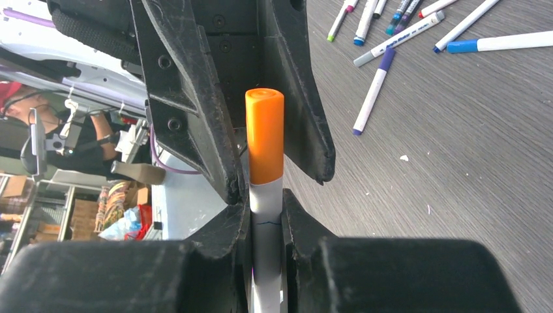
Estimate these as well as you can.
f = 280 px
Edge to edge, how wide is the orange cap @ [263, 99]?

1.2 centimetres

Compute the real length of the orange cap @ [263, 99].
a: 1.4 centimetres
b: 3.3 centimetres
c: 0.9 centimetres
d: 2.1 centimetres

b: 3.3 centimetres

From this vantage point, how far off is the orange cap @ [263, 99]?
a: 4.3 centimetres
b: 8.7 centimetres
c: 17.7 centimetres

b: 8.7 centimetres

